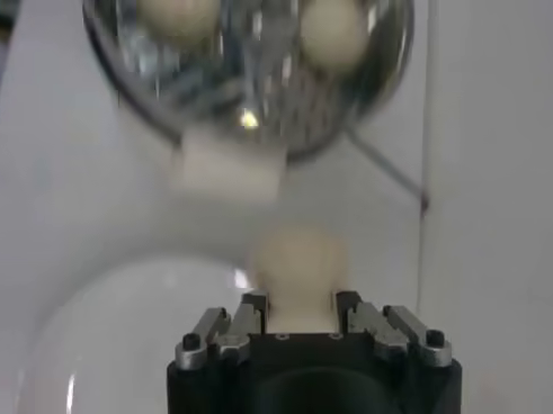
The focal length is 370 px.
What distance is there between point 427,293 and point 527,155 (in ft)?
1.106

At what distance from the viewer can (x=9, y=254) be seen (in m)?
0.412

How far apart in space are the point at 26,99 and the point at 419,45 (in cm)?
57.9

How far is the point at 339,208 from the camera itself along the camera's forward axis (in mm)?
541

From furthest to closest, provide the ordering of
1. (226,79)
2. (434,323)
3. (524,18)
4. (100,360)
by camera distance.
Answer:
1. (524,18)
2. (434,323)
3. (100,360)
4. (226,79)

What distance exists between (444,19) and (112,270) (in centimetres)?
65.8

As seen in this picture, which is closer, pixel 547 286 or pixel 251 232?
pixel 251 232

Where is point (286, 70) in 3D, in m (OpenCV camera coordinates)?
(0.010, -0.139, 0.380)

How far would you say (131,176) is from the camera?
1.520ft

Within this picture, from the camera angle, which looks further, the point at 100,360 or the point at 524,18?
the point at 524,18

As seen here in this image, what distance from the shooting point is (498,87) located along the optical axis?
0.665 m

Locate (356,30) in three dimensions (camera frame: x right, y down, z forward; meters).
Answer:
(0.078, -0.171, 0.361)

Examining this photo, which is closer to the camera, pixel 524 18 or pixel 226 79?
pixel 226 79

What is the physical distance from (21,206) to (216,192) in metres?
0.270

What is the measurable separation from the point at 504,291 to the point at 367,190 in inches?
11.59

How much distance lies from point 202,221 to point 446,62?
491mm

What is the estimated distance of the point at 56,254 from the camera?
426 mm

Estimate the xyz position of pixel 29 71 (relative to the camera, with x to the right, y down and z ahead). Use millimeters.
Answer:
(-292, -161, 447)

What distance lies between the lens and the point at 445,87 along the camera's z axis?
2.051ft

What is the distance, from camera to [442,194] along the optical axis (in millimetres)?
597

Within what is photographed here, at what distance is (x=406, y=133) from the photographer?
595mm

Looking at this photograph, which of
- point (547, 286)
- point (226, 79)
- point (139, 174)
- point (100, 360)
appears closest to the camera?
point (226, 79)

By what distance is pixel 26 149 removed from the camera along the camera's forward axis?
0.433 meters
